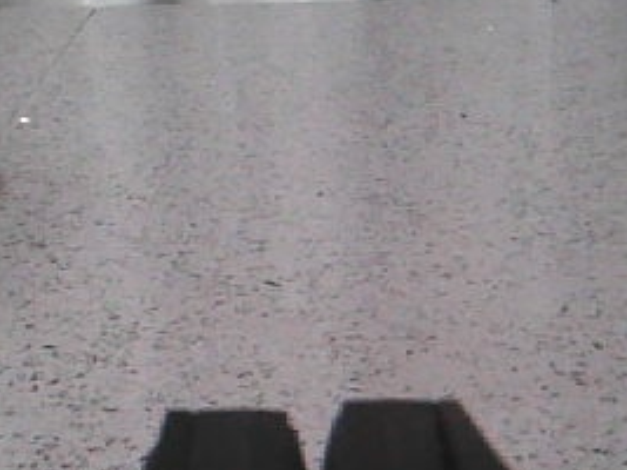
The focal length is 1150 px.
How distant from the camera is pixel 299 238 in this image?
0.398 metres

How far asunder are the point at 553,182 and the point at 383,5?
27.4cm

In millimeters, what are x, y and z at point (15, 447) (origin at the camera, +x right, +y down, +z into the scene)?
(-75, 53, 291)

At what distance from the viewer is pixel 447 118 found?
50.2 centimetres

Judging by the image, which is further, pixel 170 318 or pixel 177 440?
pixel 170 318

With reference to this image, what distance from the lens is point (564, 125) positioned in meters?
0.492

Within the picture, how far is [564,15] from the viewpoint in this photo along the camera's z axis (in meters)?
0.654

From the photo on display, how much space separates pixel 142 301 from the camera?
1.177 feet

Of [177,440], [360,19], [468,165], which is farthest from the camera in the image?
[360,19]

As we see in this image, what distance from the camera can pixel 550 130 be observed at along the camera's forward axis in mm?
487

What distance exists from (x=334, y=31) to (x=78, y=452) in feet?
1.284

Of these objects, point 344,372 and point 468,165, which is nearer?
point 344,372

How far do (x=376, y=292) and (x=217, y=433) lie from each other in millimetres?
259

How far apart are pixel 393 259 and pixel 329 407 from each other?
88mm

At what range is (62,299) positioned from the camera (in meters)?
0.361

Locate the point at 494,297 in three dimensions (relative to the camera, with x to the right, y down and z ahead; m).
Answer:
(0.055, 0.019, 0.358)

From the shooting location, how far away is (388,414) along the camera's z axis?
0.359ft

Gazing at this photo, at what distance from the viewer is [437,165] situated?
455mm

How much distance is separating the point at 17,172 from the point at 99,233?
0.073 metres

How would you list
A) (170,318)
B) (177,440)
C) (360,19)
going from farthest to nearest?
1. (360,19)
2. (170,318)
3. (177,440)

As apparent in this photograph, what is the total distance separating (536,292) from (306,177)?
4.65 inches

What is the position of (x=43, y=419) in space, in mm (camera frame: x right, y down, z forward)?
(-70, 48, 302)
